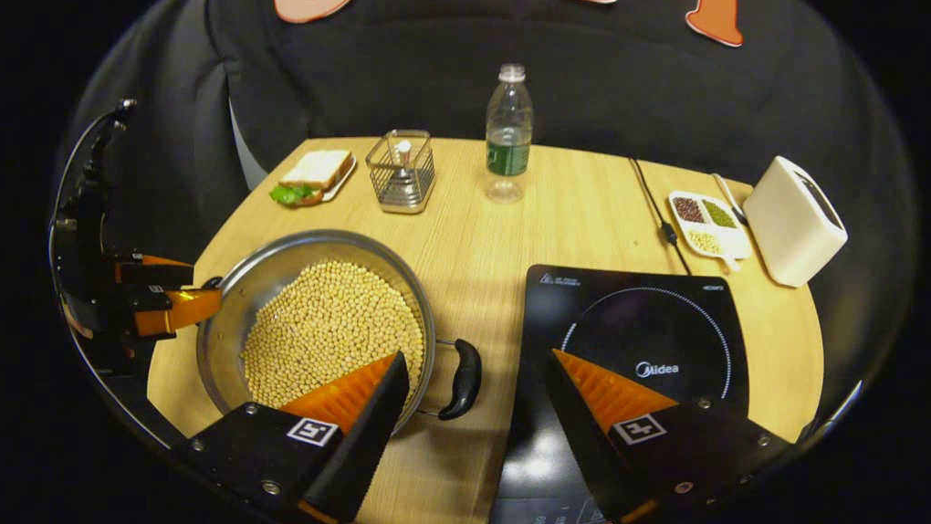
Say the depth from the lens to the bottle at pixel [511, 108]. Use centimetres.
33.5
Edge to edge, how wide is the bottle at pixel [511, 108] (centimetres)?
5.9
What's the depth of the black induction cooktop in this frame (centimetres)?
23.6
